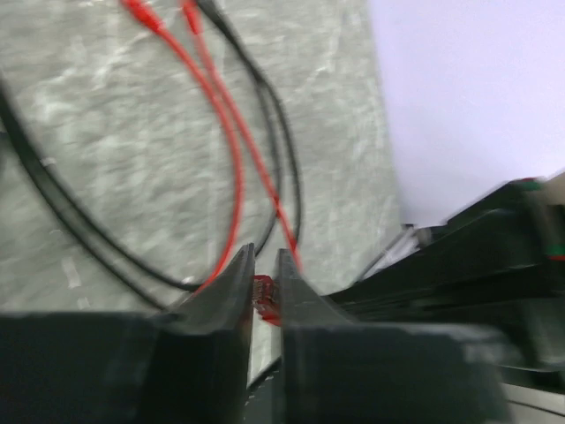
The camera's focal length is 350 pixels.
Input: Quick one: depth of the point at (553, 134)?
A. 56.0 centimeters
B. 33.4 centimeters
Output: A
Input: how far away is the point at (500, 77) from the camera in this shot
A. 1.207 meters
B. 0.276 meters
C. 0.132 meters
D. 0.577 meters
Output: D
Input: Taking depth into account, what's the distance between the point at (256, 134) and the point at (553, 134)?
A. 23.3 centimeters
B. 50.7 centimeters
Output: B
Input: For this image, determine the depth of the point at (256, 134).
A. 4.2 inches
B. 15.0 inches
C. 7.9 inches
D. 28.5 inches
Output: B
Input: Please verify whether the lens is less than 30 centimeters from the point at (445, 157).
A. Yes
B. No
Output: B
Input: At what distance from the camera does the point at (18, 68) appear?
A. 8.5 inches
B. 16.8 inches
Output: A
